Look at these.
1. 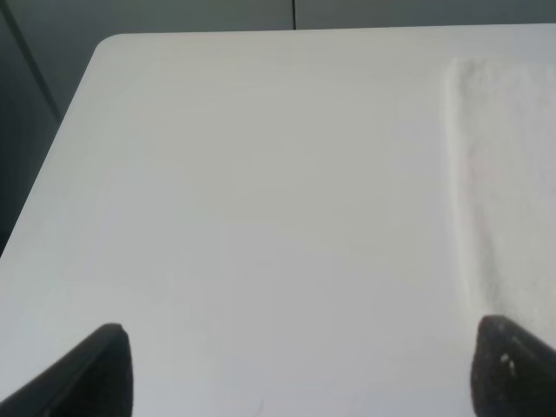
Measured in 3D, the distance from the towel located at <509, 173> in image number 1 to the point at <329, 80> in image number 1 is 22.3 cm.
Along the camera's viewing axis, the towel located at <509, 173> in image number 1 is 50.3 cm out.
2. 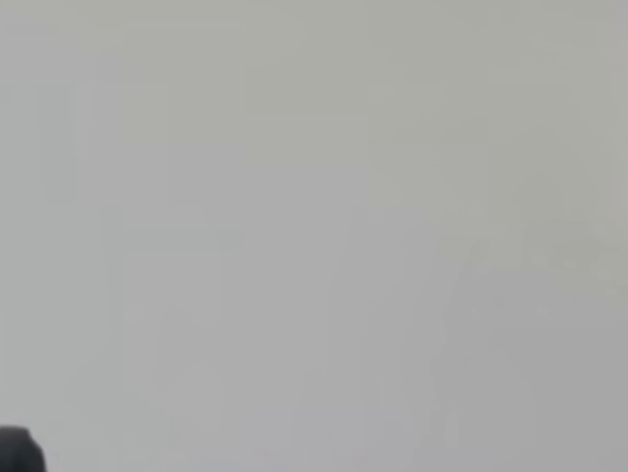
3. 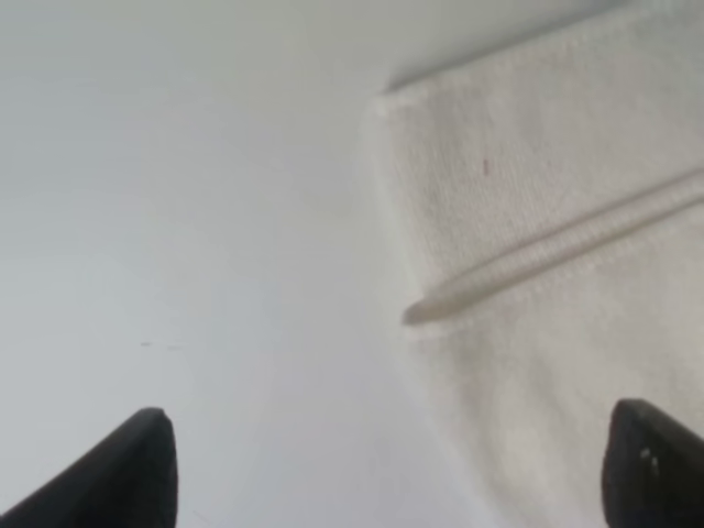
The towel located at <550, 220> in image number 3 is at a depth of 21.7 cm.
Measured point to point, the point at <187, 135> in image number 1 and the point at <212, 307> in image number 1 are 20.8 cm apart.
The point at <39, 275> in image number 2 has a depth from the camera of 46.2 cm.
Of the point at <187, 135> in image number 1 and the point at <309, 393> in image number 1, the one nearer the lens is the point at <309, 393> in image number 1.
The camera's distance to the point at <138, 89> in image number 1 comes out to 60.7 cm.
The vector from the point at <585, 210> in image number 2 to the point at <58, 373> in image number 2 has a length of 21.9 cm.
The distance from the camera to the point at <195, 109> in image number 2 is 51.1 cm.
